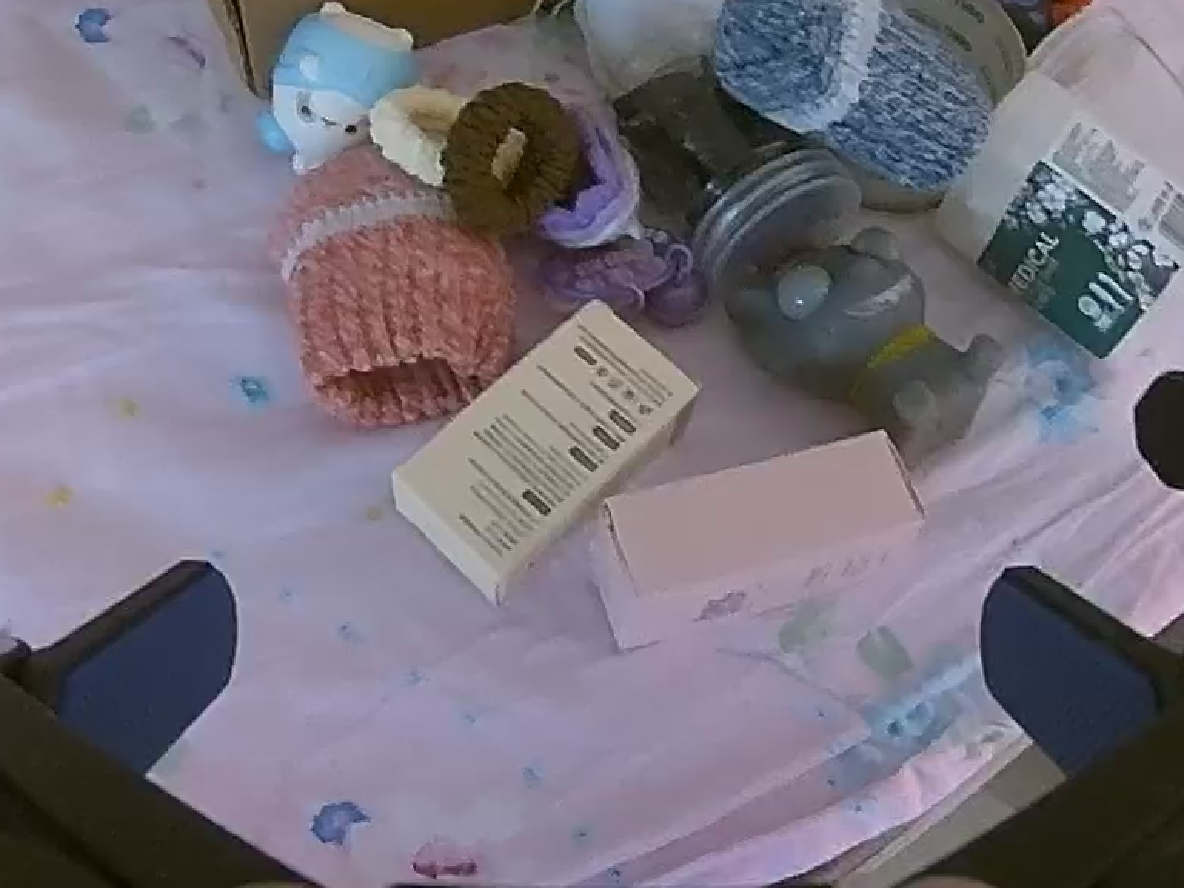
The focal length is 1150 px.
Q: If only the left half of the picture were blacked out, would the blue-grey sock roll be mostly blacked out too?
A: No.
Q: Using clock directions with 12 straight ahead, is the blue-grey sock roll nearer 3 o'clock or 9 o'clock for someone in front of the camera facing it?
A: 9 o'clock.
